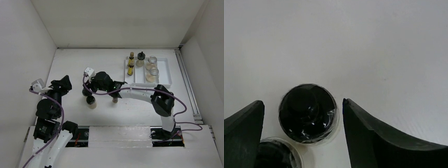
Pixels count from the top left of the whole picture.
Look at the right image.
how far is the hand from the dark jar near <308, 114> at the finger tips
Approximately 2.0 cm.
